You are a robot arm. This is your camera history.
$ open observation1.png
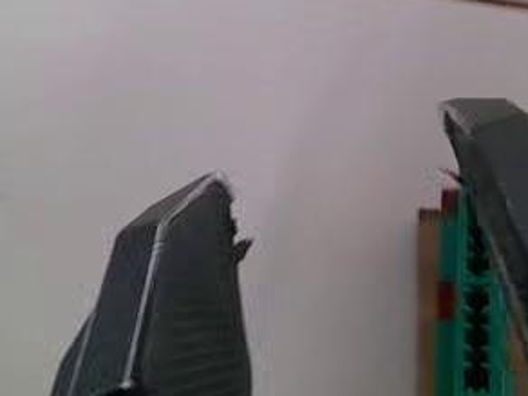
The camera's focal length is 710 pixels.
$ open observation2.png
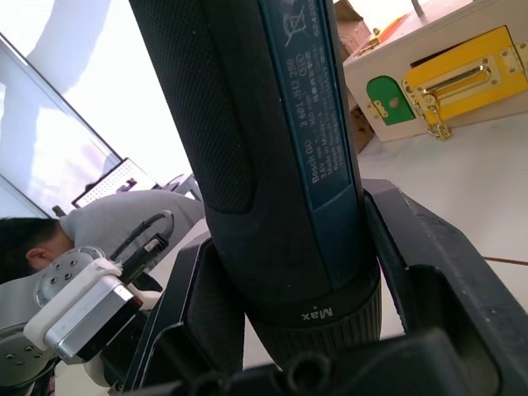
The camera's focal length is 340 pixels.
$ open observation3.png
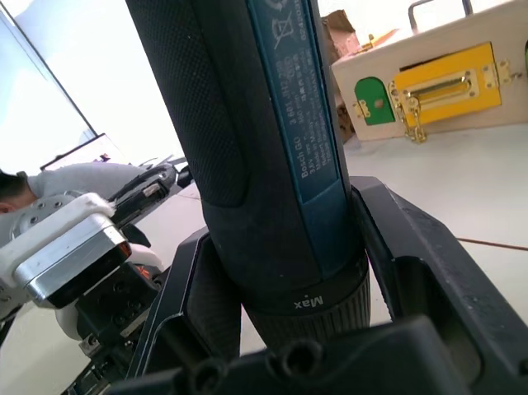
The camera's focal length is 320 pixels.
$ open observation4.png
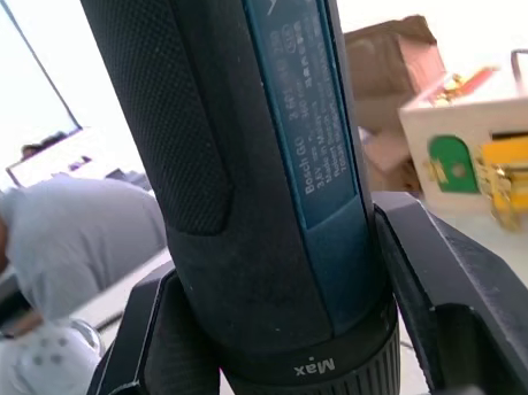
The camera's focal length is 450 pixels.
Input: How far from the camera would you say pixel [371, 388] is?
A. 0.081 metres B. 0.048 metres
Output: A
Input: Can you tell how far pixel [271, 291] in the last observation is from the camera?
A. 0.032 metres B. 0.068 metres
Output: B
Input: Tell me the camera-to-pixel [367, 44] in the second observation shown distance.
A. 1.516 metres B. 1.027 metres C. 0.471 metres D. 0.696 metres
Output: C
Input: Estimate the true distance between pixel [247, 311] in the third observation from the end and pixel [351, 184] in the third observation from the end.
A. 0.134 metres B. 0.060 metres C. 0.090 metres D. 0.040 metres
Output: D
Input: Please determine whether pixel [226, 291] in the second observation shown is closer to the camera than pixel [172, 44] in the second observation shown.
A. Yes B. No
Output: B
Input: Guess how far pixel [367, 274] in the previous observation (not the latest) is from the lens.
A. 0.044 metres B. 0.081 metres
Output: B
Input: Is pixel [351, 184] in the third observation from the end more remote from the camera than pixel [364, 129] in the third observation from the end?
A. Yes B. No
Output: B
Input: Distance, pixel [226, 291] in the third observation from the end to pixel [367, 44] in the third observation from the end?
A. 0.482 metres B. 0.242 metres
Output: A
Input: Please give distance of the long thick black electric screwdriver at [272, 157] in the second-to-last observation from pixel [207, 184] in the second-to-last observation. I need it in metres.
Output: 0.015 metres
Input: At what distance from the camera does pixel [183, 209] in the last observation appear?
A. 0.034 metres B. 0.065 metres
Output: B
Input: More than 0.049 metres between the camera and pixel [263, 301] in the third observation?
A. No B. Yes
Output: B
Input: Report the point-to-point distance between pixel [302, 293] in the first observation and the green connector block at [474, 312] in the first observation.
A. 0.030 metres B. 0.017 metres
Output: A
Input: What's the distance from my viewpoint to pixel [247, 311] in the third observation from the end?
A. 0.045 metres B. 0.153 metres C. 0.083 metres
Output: C
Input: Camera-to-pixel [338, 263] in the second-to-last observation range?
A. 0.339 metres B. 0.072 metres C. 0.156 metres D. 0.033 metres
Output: B
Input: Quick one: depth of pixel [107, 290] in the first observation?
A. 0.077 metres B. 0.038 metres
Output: A
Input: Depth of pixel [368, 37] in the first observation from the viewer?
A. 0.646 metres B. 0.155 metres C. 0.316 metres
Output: B
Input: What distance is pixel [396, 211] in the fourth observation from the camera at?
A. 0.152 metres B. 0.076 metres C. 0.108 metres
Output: B
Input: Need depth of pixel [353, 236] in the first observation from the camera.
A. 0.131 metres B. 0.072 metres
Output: A
